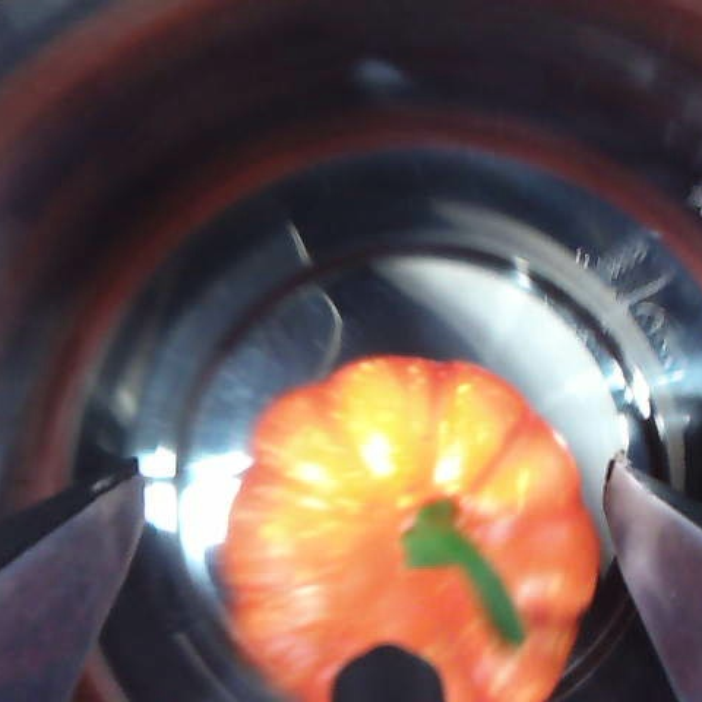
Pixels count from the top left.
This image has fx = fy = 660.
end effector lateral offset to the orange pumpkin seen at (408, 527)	0.5 centimeters right
